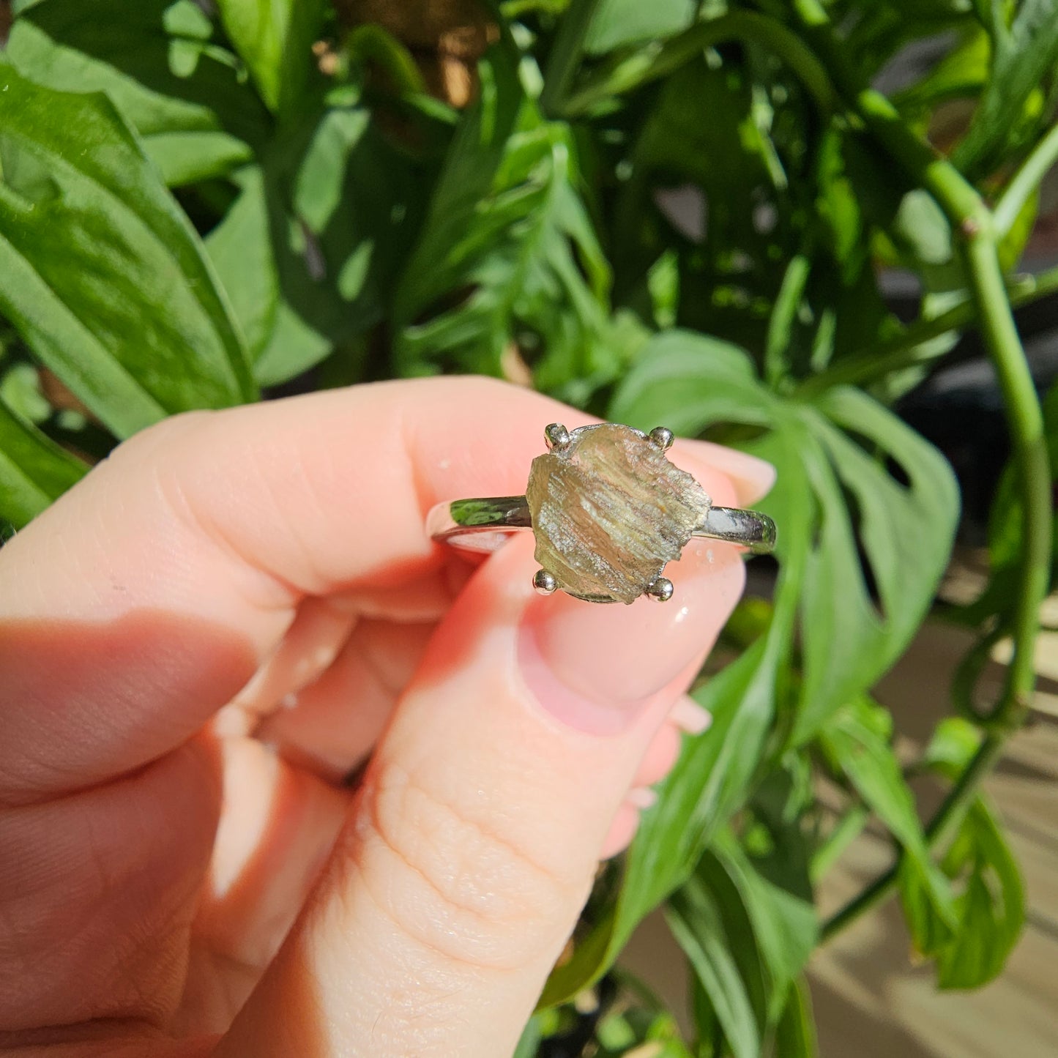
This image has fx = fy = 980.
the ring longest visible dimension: 2.0 centimeters
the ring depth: 5.7 centimeters
